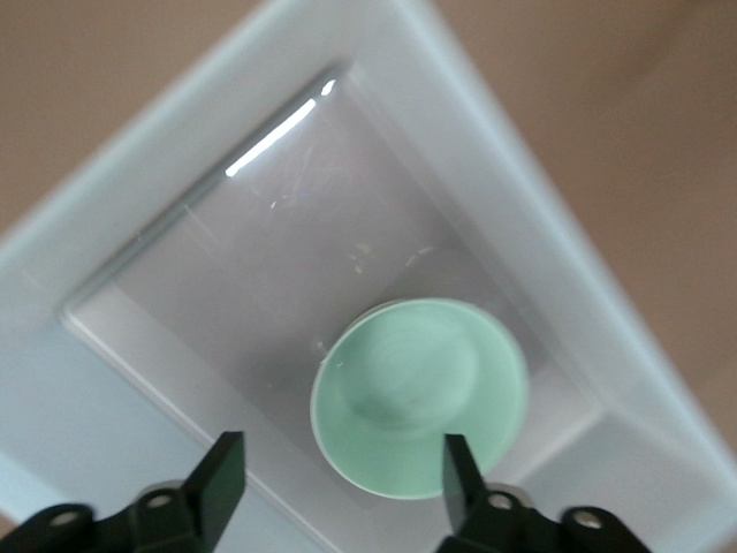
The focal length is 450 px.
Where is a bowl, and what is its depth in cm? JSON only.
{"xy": [419, 393], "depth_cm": 28.8}
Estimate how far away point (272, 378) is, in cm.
27.6
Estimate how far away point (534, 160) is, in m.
0.26
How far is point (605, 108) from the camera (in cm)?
26.3
